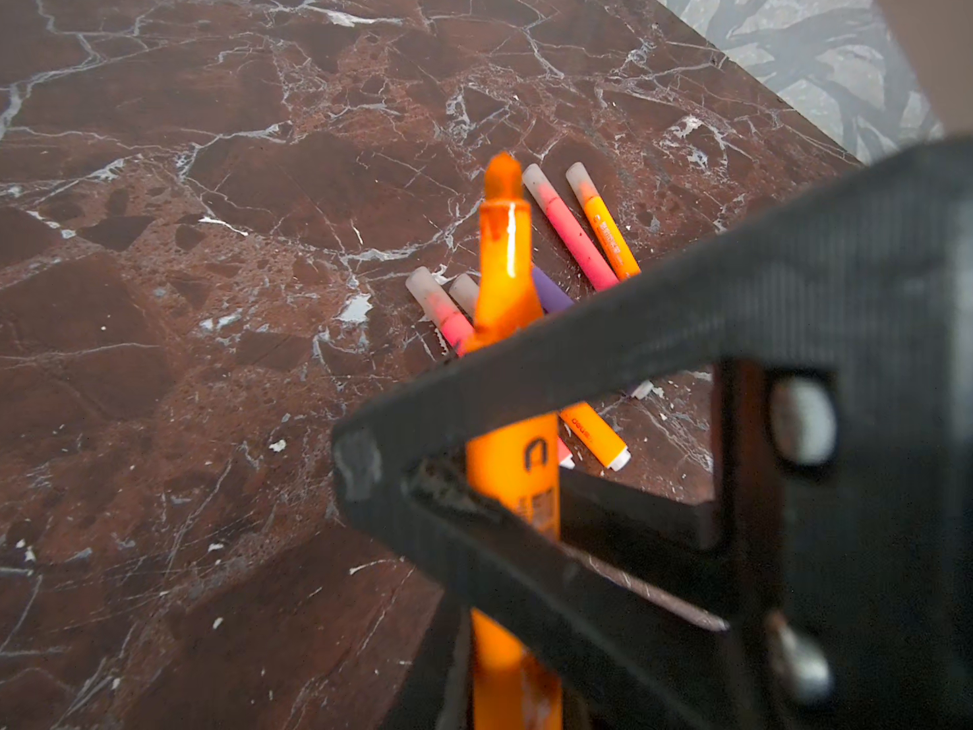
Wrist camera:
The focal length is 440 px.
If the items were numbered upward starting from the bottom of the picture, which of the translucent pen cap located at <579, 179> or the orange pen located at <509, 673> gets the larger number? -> the translucent pen cap
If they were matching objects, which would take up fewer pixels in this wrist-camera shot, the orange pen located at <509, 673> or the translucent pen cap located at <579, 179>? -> the translucent pen cap
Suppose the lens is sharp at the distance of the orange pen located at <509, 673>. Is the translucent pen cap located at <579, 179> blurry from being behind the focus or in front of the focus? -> behind the focus
